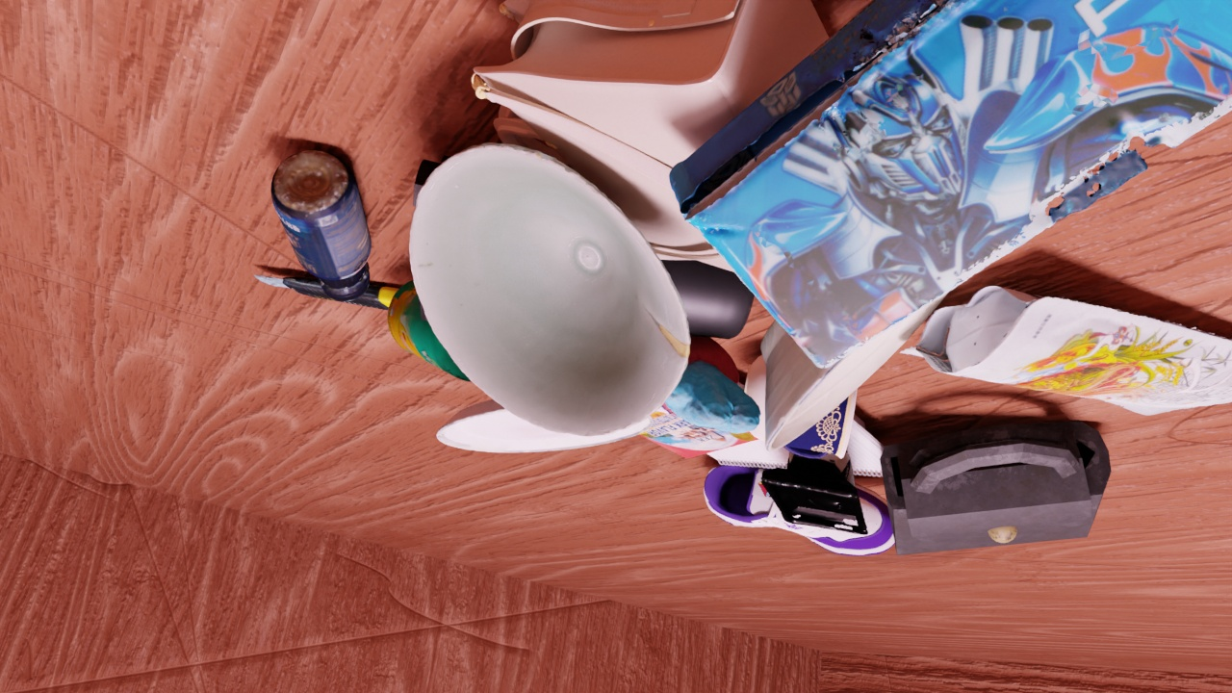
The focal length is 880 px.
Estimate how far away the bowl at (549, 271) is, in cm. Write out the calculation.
Edges: (431, 173), (662, 405)
Actual size parallel to the image plane ≈ 18.2 cm
Apparent size = √((662 - 431)² + (405 - 173)²) = 327 px
Distance = focal length · actual size / apparent size = 880 · 18.2 / 327 = 49.0 cm
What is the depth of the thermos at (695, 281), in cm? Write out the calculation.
Edges: (413, 193), (747, 316)
Actual size parallel to the image plane ≈ 23.4 cm
Apparent size = √((747 - 413)² + (316 - 193)²) = 356 px
Distance = focal length · actual size / apparent size = 880 · 23.4 / 356 = 57.8 cm
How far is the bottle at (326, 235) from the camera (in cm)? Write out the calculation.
Edges: (295, 153), (359, 297)
Actual size parallel to the image plane ≈ 11.5 cm
Apparent size = √((359 - 295)² + (297 - 153)²) = 158 px
Distance = focal length · actual size / apparent size = 880 · 11.5 / 158 = 64.1 cm
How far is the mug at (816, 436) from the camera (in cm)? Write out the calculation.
Edges: (746, 386), (852, 429)
Actual size parallel to the image plane ≈ 10.0 cm
Apparent size = √((852 - 746)² + (429 - 386)²) = 114 px
Distance = focal length · actual size / apparent size = 880 · 10.0 / 114 = 77.2 cm
